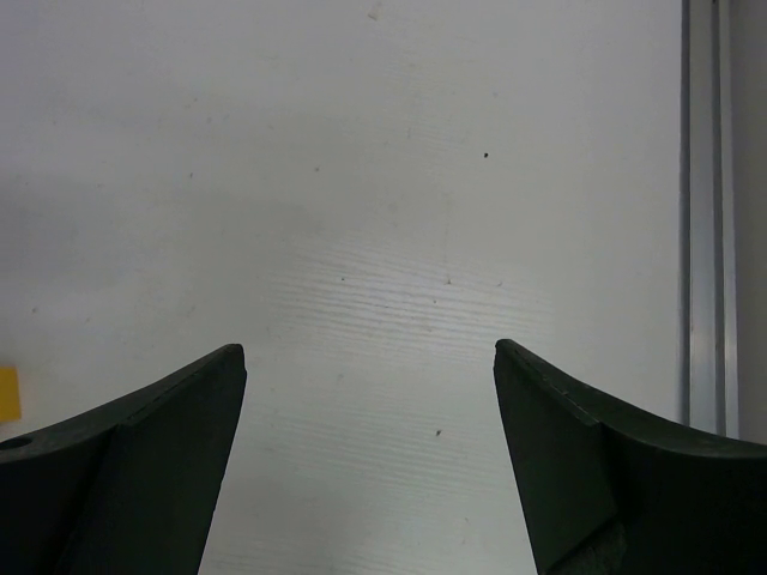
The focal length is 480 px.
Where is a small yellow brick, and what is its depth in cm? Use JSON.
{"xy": [8, 377], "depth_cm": 28.0}
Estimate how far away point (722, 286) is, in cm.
37.7
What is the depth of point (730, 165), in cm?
40.4
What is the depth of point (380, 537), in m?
0.29
